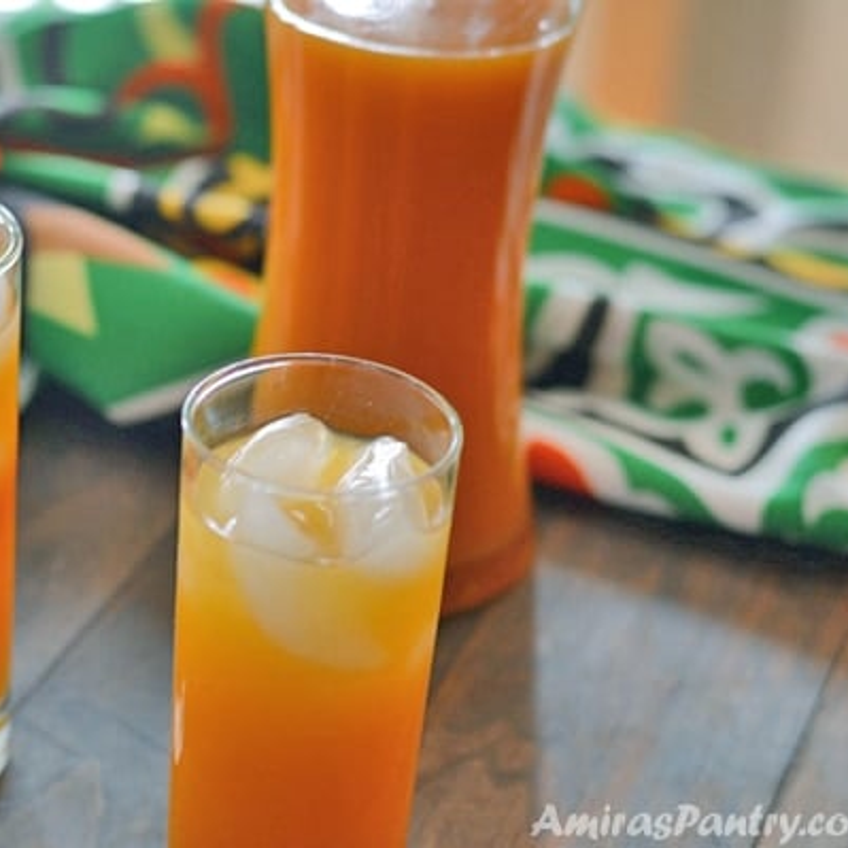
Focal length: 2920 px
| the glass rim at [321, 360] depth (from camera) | 0.69m |
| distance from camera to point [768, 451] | 0.87m |
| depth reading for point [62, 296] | 0.90m |
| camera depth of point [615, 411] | 0.90m |
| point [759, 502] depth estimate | 0.84m |
